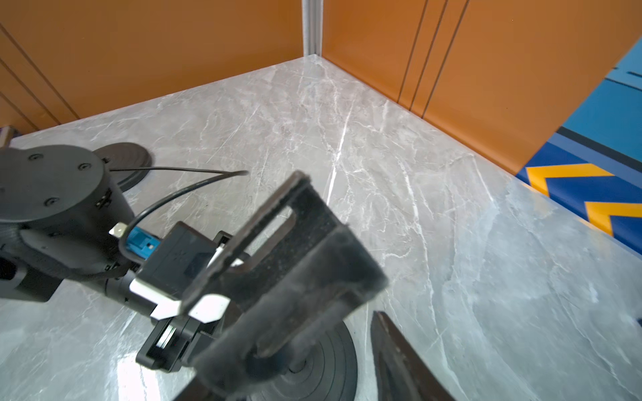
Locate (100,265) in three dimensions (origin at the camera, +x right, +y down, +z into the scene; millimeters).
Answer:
(-158, 48, 166)

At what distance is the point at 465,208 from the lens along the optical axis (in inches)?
13.04

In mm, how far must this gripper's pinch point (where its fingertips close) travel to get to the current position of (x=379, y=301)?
183

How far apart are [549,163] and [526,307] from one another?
0.235 m

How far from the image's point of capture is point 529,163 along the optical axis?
37.5cm

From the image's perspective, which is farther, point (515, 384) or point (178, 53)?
point (178, 53)

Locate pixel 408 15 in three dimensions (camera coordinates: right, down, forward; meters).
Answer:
(0.185, -0.330, 0.439)

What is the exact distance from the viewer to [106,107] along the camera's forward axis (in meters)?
0.516

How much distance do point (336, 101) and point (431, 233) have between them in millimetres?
341

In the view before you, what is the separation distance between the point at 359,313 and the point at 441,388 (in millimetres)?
199

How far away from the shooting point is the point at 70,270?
0.521ft

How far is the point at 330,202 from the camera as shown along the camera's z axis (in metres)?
0.336

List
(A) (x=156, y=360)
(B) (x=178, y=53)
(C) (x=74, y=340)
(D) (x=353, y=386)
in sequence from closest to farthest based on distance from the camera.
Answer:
(A) (x=156, y=360) → (D) (x=353, y=386) → (C) (x=74, y=340) → (B) (x=178, y=53)

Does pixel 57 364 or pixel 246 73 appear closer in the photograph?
pixel 57 364

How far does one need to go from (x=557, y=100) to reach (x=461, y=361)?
1.165ft

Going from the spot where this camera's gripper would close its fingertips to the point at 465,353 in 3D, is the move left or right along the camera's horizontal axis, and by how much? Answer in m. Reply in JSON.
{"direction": "right", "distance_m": 0.149}

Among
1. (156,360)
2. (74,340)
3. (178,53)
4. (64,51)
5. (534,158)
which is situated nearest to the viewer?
(156,360)

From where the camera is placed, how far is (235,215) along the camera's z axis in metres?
0.322

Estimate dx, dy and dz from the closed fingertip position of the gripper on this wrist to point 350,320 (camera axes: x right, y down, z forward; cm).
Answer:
(3.9, 7.4, 14.6)

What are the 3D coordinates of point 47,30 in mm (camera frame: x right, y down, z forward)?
(-482, -278, 405)

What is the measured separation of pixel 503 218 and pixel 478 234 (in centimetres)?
5.3

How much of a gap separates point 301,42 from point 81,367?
2.540ft

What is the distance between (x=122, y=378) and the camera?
210 mm

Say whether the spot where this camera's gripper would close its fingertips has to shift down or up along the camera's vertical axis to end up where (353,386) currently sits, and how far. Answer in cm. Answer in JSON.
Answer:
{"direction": "down", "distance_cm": 11.2}

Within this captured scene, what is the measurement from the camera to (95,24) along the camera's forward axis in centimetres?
43.2

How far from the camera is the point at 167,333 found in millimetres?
164

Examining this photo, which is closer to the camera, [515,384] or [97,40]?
[515,384]
